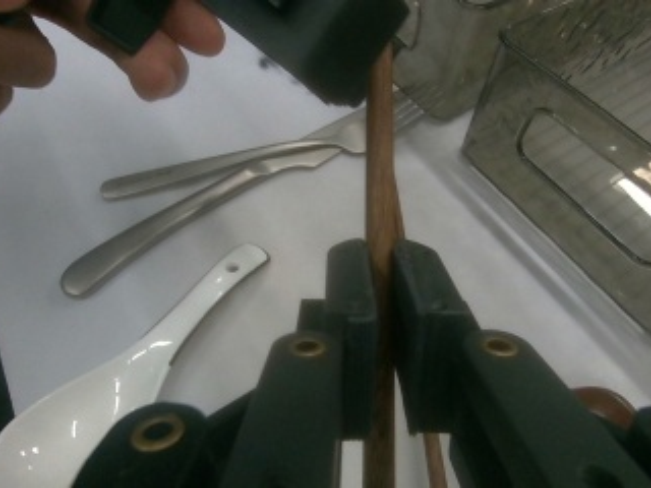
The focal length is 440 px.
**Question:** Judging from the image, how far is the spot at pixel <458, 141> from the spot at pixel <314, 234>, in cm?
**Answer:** 11 cm.

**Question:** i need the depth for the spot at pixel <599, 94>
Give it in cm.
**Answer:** 29 cm.

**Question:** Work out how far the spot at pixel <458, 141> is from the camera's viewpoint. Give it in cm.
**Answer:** 26 cm.

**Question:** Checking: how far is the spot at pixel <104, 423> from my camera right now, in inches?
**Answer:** 7 in.

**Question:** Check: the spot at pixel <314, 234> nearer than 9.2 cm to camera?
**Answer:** No.

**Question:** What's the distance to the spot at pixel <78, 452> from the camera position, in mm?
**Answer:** 163 mm.

